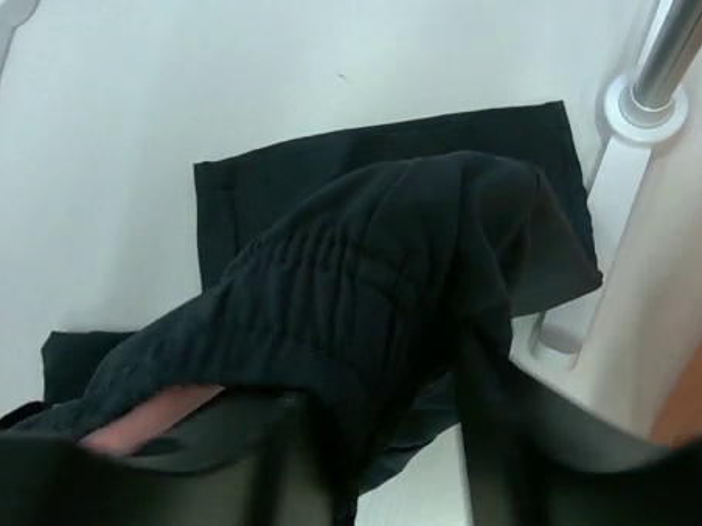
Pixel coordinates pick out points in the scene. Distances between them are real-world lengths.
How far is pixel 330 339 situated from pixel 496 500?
0.044 m

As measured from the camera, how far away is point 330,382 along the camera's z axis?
0.113 meters

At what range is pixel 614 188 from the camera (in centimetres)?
39.2

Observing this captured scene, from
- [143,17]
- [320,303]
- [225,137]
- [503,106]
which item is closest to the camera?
[320,303]

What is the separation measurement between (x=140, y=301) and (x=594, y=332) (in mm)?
327

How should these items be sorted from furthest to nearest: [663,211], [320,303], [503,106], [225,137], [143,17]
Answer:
[143,17]
[225,137]
[503,106]
[663,211]
[320,303]

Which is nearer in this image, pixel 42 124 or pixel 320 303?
pixel 320 303

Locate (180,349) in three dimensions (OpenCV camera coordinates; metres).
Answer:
(-0.032, 0.017, 0.119)

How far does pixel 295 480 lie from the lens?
0.095 meters

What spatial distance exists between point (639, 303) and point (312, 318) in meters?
0.341

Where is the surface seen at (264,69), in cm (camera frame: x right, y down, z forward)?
(-6.7, -15.1, 47.8)

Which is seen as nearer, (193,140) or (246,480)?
(246,480)

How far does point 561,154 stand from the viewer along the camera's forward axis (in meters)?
0.416

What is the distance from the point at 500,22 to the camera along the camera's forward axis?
0.446 m

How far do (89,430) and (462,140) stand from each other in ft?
1.188

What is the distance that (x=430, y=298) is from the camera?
0.438ft

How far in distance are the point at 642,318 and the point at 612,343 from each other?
0.026 meters

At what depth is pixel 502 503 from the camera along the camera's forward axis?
0.082 m

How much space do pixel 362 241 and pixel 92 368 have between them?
0.385m

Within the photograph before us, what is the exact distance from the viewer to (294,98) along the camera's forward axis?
469 millimetres

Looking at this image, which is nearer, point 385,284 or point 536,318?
point 385,284

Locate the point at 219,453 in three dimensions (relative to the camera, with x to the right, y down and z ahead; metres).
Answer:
(-0.015, 0.022, 0.072)

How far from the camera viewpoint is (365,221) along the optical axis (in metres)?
0.136
